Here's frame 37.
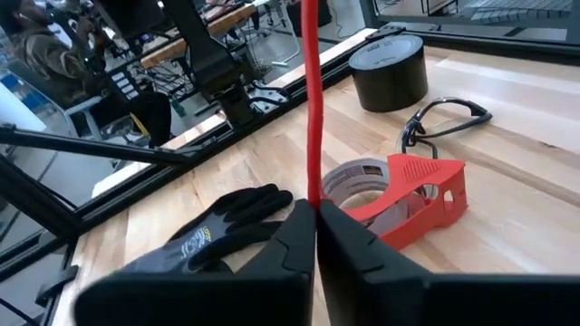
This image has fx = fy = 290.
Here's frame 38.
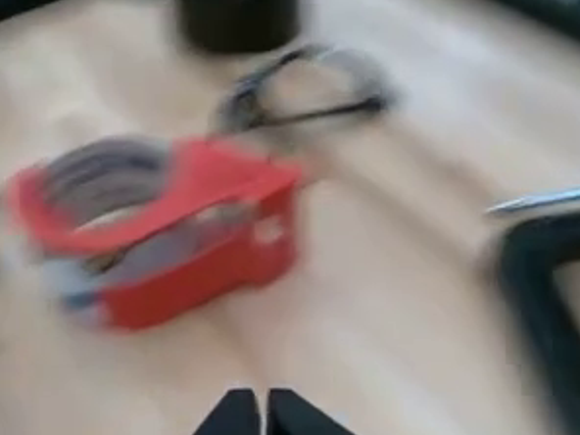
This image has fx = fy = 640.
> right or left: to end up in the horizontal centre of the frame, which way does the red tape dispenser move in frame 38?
Right
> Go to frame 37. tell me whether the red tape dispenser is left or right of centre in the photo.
Right
